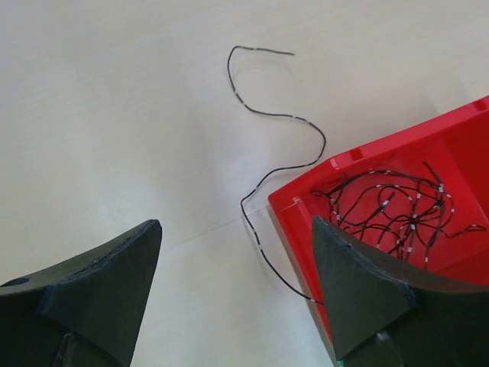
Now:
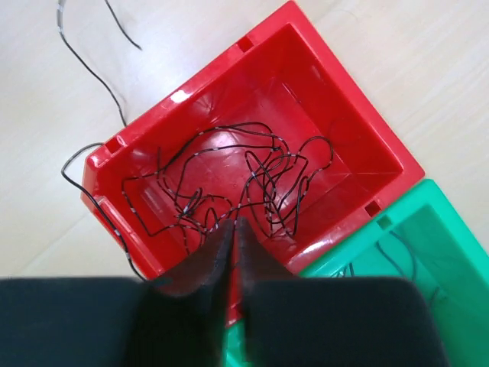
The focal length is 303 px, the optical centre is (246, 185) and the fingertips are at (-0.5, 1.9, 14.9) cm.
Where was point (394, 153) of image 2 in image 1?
out of view
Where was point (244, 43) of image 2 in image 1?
[480, 104]
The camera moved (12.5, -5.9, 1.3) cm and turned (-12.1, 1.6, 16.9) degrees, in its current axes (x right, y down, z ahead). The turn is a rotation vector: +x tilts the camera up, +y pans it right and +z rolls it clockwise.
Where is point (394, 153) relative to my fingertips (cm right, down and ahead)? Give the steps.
In image 1: out of view, so can't triangulate
Depth by eye ≈ 15.5 cm
Right of the camera = (x - centre x) * depth / focal length = (394 - 246) * 15.5 / 303 = 7.6 cm
Down from the camera = (y - centre y) * depth / focal length = (153 - 185) * 15.5 / 303 = -1.6 cm
Offset = (right, down, depth) - fingertips = (7.6, -1.6, 15.5) - (-0.5, 1.9, 14.9) = (8.1, -3.5, 0.6) cm
Between the fingers? no
